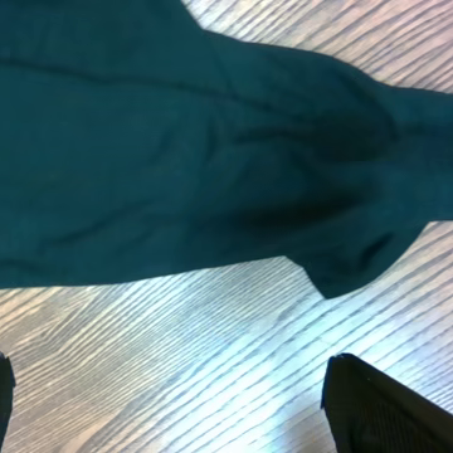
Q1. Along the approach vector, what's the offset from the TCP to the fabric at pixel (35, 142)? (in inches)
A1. Looks like 9.4 inches.

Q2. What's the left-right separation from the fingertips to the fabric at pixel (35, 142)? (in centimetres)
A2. My estimate is 10.3 centimetres left.

